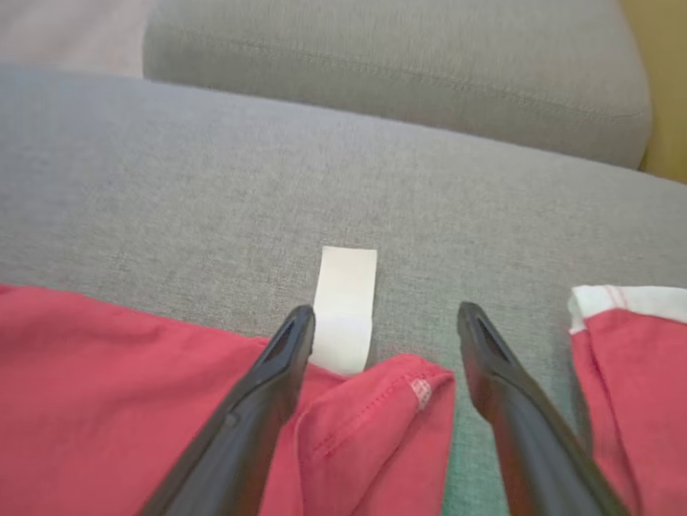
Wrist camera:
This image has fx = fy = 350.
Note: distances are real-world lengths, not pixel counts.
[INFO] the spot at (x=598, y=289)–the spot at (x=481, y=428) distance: 7.4 cm
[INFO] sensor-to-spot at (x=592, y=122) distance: 32.4 cm
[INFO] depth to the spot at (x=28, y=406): 11.7 cm
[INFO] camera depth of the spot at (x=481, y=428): 12.6 cm
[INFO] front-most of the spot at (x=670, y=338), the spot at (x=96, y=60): The spot at (x=670, y=338)
